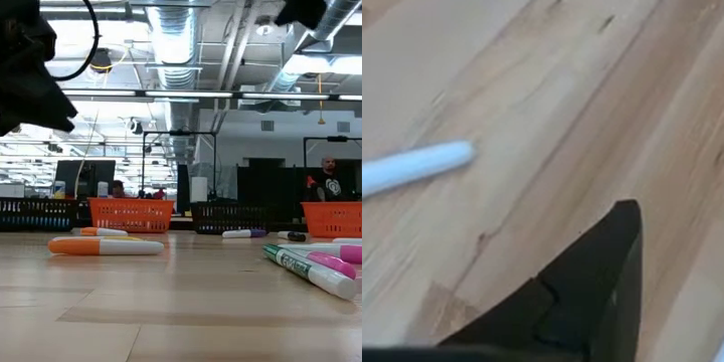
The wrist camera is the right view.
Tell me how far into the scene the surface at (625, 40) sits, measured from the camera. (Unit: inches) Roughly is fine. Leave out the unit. 12
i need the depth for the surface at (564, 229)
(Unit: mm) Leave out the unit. 248
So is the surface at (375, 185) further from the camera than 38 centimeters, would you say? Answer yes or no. No.
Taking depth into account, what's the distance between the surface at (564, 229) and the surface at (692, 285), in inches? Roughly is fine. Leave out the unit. 2
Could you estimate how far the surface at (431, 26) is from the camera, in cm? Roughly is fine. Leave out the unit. 28
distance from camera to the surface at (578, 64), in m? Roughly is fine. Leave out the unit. 0.29
